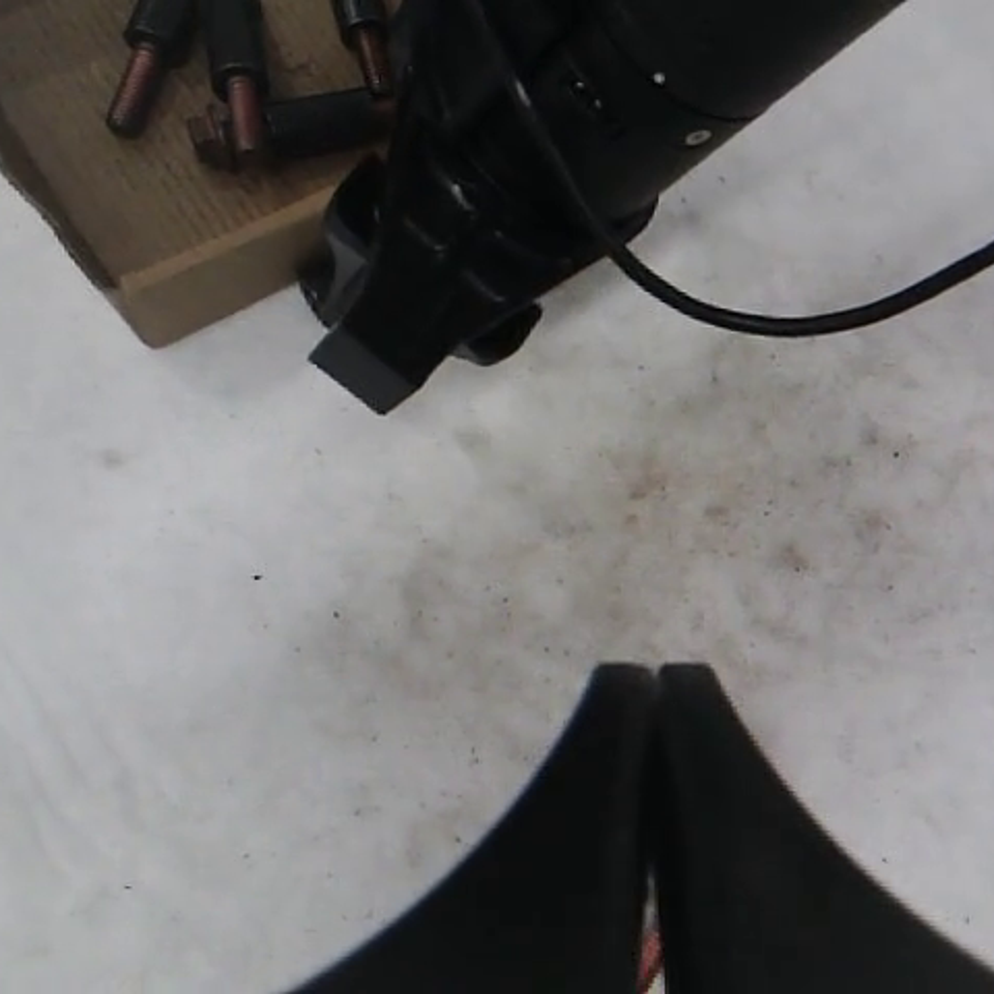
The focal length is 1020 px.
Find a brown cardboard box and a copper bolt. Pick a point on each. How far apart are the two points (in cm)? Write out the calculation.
Brown cardboard box: at (32, 112), depth ≈ 33.1 cm
Copper bolt: at (137, 92), depth ≈ 33.4 cm
Gap in the image plane ≈ 3.3 cm
Depth gap = 33.4 - 33.1 = 0.3 cm
Straight-line distance = sqrt(gap in the image plane^2 + depth gap^2) = sqrt(3.3^2 + 0.3^2) = 3.3 cm
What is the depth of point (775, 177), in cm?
39.5
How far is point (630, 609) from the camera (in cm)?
32.9
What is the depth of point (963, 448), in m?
0.377
